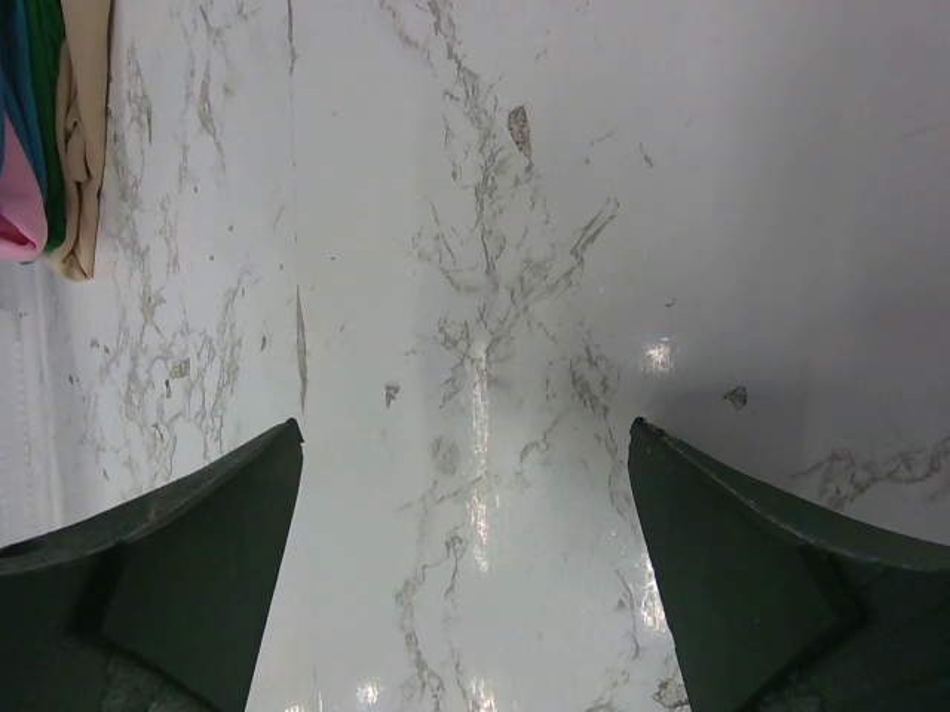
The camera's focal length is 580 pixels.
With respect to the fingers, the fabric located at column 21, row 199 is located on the left.
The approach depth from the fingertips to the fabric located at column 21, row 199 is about 20.7 cm.
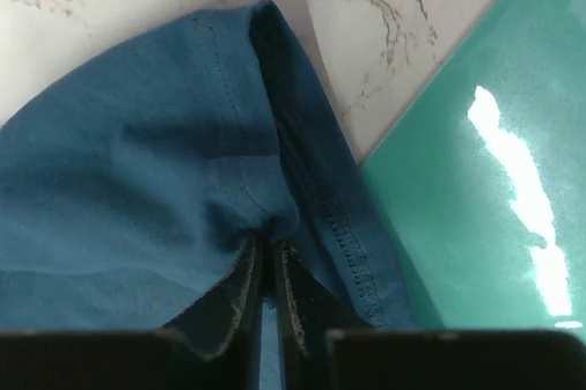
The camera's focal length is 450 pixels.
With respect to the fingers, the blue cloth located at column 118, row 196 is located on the left.
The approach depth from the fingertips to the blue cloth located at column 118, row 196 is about 2.6 cm.
